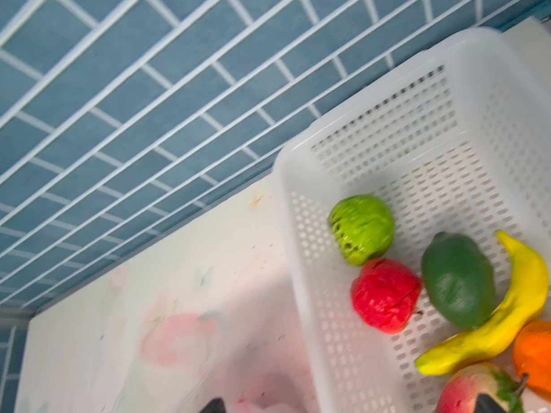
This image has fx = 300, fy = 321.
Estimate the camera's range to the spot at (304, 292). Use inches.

11.3 inches.

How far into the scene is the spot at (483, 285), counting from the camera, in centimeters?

23.5 centimeters.

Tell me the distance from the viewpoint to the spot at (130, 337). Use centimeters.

60.5 centimeters.

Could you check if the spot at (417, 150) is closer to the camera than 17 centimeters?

No.

